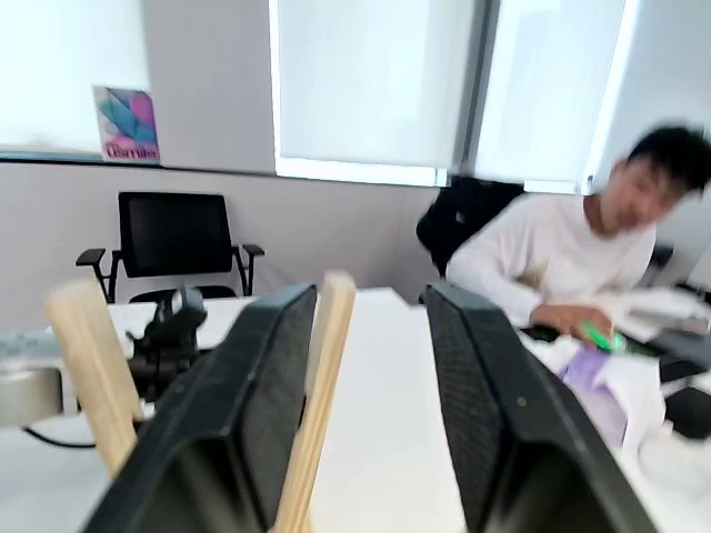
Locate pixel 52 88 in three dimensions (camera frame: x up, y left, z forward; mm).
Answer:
(745, 1179, 1271)

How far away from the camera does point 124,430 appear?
0.733 ft

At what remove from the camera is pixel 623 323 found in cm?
84.9

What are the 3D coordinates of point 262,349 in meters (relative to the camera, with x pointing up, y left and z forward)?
(-0.013, 0.019, 0.064)

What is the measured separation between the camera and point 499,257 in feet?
2.94

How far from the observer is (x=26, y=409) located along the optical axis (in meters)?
0.22

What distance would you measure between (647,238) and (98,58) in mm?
1996

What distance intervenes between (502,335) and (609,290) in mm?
1142

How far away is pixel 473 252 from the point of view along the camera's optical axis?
907mm

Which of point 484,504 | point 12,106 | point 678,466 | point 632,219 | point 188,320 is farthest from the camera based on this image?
point 12,106

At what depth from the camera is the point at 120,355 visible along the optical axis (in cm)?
24.4

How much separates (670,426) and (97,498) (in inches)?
28.39

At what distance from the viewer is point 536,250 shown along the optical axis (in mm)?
901

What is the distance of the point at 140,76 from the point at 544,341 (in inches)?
67.05

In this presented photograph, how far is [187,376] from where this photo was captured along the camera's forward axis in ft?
0.20

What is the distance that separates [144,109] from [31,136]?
1.427 feet

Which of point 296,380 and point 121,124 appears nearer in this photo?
point 296,380

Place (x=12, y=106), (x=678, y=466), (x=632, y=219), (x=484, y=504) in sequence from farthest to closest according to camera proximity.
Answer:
(x=12, y=106)
(x=632, y=219)
(x=678, y=466)
(x=484, y=504)

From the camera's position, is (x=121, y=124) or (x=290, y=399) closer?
(x=290, y=399)

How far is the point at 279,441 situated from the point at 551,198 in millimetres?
1045

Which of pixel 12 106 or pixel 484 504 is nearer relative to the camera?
pixel 484 504

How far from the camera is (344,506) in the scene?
32.9 centimetres

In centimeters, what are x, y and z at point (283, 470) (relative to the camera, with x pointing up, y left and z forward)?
(-4.0, 1.6, 7.2)
